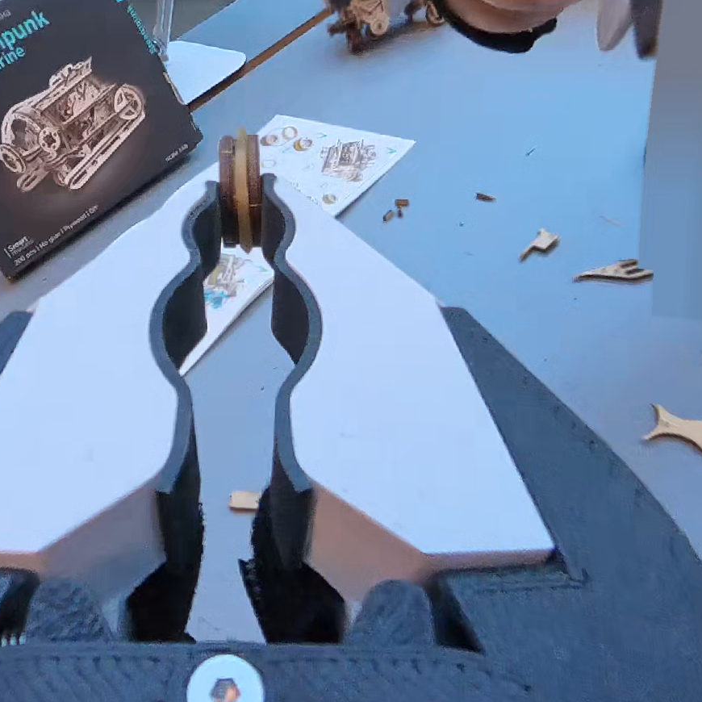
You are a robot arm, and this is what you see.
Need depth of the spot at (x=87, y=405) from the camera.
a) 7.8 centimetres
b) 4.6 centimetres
a
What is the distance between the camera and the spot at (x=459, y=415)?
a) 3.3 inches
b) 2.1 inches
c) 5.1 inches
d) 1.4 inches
a
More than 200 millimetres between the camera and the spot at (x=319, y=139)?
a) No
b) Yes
b
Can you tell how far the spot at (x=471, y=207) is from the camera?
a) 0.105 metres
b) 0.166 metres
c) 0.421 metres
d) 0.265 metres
c
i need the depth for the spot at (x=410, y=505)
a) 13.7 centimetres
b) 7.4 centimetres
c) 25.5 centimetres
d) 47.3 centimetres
b
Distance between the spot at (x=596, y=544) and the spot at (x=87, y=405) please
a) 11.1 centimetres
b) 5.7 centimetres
b
